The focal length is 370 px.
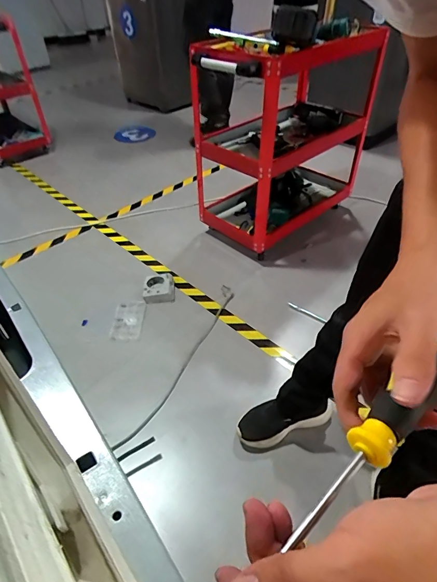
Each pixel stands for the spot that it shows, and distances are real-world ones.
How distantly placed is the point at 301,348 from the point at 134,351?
562mm

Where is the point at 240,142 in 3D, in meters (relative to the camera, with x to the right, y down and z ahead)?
(0.086, -0.592, 1.476)

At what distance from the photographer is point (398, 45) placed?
218.8 centimetres

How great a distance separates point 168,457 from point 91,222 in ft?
3.848

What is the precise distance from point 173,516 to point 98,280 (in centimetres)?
92.9

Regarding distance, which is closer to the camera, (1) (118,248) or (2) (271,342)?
(2) (271,342)

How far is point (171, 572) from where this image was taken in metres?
0.188

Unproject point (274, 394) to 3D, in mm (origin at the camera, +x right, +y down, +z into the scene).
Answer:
(158, 293, 1050)

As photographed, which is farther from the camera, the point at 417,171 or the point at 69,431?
the point at 69,431

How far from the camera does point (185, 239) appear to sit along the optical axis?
5.353 ft

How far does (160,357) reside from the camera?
4.105 feet

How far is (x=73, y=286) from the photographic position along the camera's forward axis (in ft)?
4.678

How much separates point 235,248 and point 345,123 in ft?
2.214

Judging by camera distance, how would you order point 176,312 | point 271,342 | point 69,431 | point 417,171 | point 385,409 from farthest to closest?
point 176,312
point 271,342
point 69,431
point 417,171
point 385,409

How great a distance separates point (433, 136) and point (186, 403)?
2.967 ft

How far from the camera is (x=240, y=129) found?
1518mm

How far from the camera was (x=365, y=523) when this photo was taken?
6.29 inches

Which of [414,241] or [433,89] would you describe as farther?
[433,89]

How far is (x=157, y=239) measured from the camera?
163.2 centimetres

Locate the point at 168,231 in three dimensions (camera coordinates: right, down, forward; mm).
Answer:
(-226, -270, 1669)

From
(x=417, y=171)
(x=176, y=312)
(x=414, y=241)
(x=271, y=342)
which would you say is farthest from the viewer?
(x=176, y=312)

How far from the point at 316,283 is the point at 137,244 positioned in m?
0.777

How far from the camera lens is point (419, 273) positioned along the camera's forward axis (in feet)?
0.807
